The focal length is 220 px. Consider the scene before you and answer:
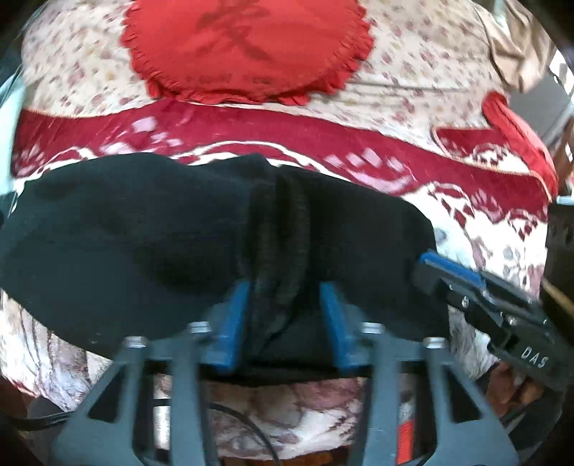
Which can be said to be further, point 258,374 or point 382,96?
point 382,96

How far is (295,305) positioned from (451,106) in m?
0.65

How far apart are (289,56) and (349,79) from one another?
0.530 feet

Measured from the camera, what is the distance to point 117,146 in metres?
0.16

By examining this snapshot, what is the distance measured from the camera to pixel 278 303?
4.28 inches

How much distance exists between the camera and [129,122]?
19.1cm

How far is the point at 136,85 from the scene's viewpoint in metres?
0.29

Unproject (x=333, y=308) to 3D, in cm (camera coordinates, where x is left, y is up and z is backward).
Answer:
(-2.2, -3.2, -9.1)

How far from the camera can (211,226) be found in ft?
0.38

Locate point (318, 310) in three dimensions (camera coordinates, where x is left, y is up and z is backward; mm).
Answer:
(-18, -40, -111)

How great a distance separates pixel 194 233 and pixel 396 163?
0.776 ft

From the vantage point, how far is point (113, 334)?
0.276 ft

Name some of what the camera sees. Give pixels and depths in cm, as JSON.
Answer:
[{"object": "black pants", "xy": [143, 244], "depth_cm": 10.6}]

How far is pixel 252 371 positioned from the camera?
0.09m

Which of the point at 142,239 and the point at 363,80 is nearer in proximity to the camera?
the point at 142,239

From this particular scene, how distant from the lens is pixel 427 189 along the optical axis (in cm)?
22.9

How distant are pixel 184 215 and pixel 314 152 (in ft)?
0.50

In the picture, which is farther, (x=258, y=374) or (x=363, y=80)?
(x=363, y=80)
